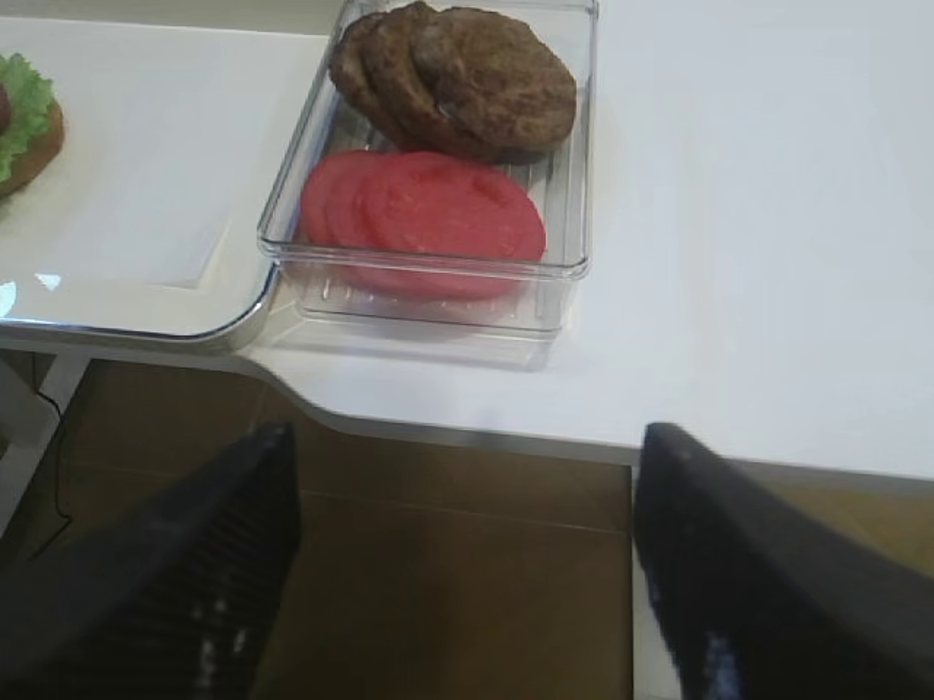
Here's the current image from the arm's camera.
planar TCP move to the brown patty at column 31, row 164: 0.219 m left; 0.012 m up
the brown patty at column 31, row 164 offset from fingertips along pointing direction: 0.263 m
